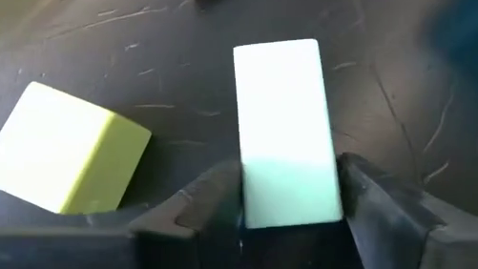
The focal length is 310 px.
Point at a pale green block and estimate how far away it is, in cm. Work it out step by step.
Location: (61, 160)
Edges: (39, 205), (87, 102)
Size in pixels = sqrt((87 - 39)^2 + (205 - 102)^2) = 114 px
True size ≈ 2.9 cm
Depth = focal length * true size / size in pixels = 310 * 2.9 / 114 = 7.9 cm
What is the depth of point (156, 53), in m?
0.115
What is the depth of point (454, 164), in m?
0.101
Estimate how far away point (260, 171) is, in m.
0.090
